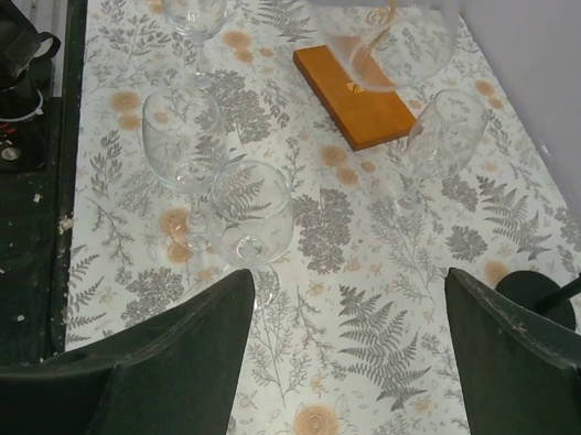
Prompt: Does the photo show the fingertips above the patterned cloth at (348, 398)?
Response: yes

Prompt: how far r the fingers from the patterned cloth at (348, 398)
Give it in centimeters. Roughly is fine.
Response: 36

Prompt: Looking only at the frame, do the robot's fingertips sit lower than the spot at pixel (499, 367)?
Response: no

